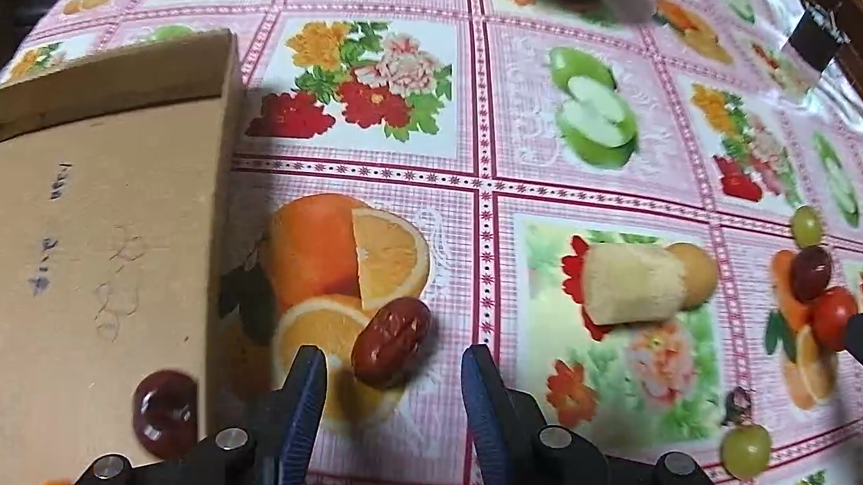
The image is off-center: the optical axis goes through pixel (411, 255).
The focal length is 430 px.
Q1. Tell me the coordinates of the red date in the camera's frame of reference, where the axes are x right, y forward, z up, in m.
A1. (-0.001, 0.127, -0.028)

Q2. Relative to the camera, where is the dark plum? Axes are x right, y forward, z up; units are m.
A2. (-0.065, 0.103, -0.048)

